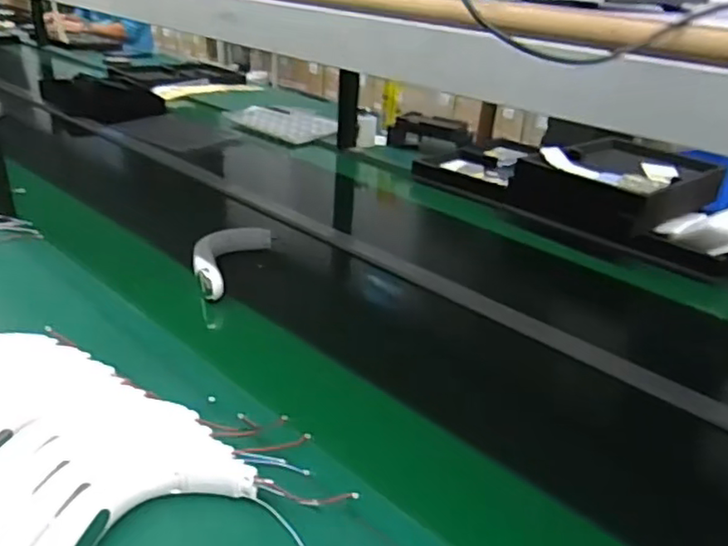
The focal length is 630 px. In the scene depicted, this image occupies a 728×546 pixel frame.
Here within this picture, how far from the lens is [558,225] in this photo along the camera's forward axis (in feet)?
4.63

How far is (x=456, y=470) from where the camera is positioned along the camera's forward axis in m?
0.69

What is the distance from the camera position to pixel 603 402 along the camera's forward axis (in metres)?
1.03

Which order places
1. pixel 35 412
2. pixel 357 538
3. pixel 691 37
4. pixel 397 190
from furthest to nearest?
pixel 397 190 → pixel 35 412 → pixel 357 538 → pixel 691 37

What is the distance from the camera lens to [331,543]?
556 mm

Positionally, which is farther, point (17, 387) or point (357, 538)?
point (17, 387)

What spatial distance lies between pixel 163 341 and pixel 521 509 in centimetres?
52.1

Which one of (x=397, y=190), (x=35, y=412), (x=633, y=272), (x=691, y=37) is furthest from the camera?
(x=397, y=190)

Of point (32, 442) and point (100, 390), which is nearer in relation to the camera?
point (32, 442)

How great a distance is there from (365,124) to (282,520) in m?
1.38

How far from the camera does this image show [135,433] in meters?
0.63

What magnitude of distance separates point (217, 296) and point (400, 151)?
40.58 inches

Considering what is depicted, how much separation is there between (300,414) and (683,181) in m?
1.06

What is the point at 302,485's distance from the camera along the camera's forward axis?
608 mm

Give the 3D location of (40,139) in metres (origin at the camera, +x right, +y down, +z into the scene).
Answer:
(-1.118, -0.457, 2.204)

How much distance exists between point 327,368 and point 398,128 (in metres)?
1.17

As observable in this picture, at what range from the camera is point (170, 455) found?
23.85 inches

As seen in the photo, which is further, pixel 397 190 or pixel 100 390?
pixel 397 190

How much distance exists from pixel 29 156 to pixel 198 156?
76.4 cm

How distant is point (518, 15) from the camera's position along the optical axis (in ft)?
1.28

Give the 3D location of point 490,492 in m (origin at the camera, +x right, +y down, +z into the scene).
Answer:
(0.141, 0.245, 0.687)

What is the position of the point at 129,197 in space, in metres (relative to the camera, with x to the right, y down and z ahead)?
(-0.812, -0.260, 2.192)

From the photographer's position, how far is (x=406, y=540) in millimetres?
557
